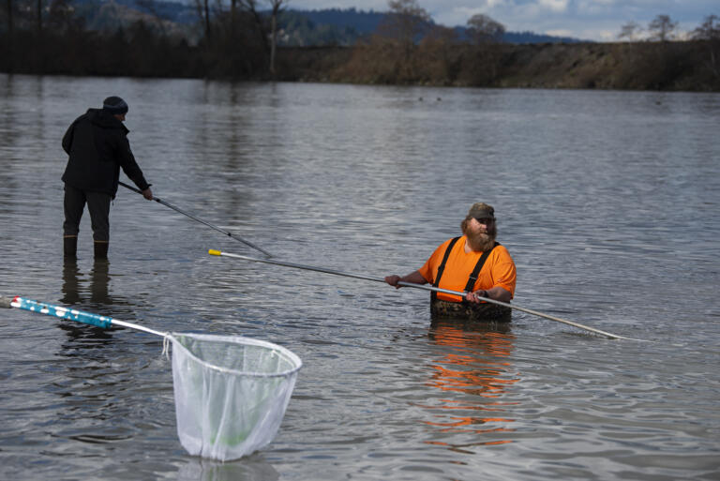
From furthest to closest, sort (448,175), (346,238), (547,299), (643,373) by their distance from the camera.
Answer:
(448,175) > (346,238) > (547,299) > (643,373)

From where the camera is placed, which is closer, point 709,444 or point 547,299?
point 709,444

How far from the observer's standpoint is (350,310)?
8.72m

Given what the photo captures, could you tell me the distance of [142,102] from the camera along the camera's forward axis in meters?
48.1

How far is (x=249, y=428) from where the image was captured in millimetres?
4723

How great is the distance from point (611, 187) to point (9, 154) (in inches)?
484

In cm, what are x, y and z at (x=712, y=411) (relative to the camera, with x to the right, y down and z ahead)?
(214, 104, 611)

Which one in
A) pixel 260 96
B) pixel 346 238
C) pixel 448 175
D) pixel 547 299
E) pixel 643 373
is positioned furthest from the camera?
pixel 260 96

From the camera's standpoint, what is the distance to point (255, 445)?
484 cm

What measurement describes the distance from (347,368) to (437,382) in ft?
2.11

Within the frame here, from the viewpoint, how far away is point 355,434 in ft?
17.9

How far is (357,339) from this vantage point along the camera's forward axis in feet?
25.0

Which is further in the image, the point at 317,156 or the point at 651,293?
the point at 317,156

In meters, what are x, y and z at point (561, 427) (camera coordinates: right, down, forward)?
(1.14, 1.06, 5.70)

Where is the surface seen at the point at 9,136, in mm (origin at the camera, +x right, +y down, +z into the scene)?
(-8861, -2633, 25422)

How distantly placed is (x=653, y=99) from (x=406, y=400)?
70.9 m

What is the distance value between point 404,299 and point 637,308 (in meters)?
2.13

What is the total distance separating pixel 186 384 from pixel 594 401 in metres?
2.76

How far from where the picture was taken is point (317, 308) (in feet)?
28.7

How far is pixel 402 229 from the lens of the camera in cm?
1329

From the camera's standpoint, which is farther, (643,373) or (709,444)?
(643,373)

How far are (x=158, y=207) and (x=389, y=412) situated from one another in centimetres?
942

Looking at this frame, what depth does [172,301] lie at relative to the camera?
8.72m
